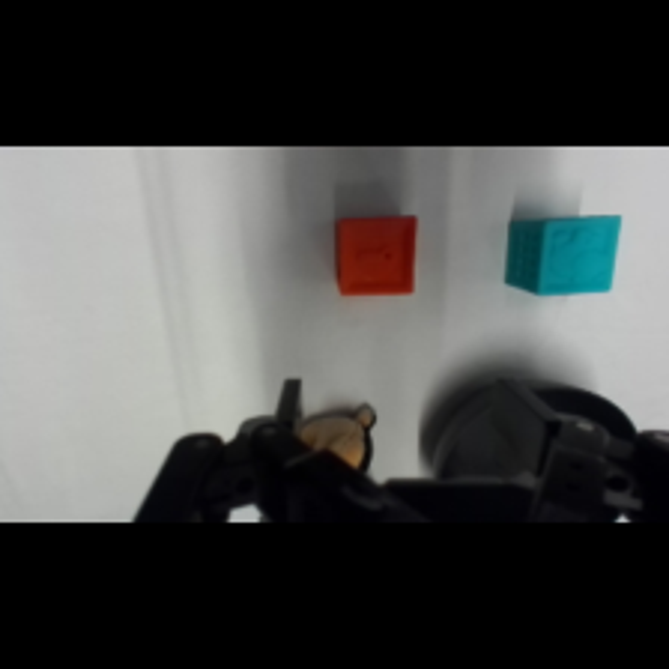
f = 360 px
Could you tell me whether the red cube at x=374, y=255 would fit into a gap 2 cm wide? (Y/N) N.
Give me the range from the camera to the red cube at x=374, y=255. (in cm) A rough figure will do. 27
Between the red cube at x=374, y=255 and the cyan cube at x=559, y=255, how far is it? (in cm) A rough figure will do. 14
